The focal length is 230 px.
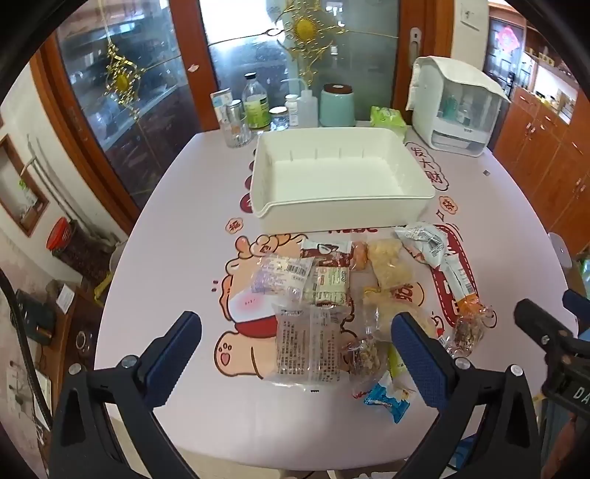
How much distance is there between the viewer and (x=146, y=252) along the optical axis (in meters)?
0.413

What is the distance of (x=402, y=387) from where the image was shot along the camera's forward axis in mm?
246

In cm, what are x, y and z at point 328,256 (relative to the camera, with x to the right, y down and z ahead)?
(5.5, 1.1, 35.6)

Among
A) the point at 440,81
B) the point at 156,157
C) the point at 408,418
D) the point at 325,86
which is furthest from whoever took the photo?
the point at 156,157

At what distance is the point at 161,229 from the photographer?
1.468ft

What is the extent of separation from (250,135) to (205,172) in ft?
0.639

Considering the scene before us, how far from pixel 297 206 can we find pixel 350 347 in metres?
0.215

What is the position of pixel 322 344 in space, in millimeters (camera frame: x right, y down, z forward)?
(35, 115, 257)

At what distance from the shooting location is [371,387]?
0.243m

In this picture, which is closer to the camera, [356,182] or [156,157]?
[356,182]

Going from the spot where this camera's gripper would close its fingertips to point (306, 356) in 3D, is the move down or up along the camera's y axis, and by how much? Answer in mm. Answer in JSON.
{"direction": "down", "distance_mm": 93}

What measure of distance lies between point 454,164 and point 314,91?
0.502 meters

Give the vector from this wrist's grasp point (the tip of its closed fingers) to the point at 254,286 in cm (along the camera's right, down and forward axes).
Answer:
(-5.6, 2.0, 19.7)

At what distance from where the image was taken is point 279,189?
47.9 cm

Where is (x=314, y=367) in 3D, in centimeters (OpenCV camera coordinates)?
(2.5, 13.9, 24.2)

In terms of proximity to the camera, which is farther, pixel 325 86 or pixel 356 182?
pixel 325 86

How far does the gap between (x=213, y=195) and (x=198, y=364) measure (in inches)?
14.34

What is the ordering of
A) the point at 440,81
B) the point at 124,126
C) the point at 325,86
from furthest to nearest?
the point at 124,126
the point at 325,86
the point at 440,81

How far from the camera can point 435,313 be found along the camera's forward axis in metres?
0.300

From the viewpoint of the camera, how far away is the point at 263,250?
39.3cm

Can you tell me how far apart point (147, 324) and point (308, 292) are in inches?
11.34

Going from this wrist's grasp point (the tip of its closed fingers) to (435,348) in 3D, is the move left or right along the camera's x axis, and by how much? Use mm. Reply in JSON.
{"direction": "right", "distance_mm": 57}

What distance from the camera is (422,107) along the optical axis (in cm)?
50.2

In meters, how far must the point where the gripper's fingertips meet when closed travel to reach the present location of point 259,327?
0.208

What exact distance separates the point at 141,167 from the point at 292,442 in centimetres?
126.8

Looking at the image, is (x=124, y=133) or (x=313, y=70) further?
(x=124, y=133)

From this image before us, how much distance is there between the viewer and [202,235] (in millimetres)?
424
